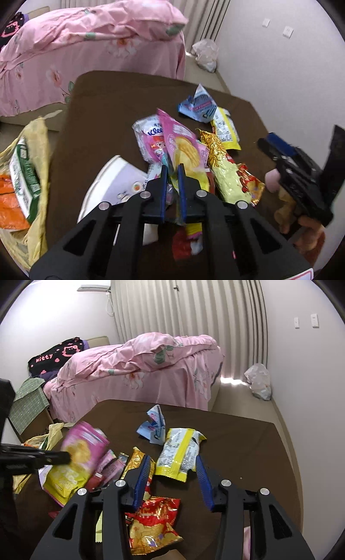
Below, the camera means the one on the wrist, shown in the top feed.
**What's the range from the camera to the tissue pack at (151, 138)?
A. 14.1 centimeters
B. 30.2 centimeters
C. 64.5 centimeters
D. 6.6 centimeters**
A.

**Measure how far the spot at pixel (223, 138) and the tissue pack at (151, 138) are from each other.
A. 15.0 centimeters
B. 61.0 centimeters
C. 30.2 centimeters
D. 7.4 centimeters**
A.

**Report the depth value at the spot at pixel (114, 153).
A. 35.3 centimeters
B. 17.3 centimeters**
B.

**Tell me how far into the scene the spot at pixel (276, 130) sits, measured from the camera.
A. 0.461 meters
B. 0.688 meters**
B.

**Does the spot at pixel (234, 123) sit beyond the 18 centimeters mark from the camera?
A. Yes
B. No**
A.

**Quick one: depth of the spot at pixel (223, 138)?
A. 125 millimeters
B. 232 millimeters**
B.

